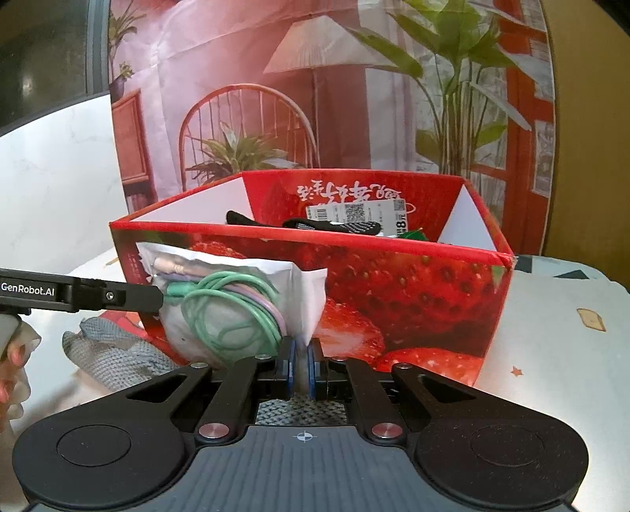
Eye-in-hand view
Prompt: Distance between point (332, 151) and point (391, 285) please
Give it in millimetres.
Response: Approximately 527 mm.

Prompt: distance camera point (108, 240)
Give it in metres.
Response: Close to 1.081 m.

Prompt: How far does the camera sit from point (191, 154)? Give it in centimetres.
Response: Looks like 73.6 cm.

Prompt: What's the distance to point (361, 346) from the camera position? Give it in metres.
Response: Looks like 0.169 m.

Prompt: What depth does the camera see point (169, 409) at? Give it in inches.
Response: I'd say 2.4 in.

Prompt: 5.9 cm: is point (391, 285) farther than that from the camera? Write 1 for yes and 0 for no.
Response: 1

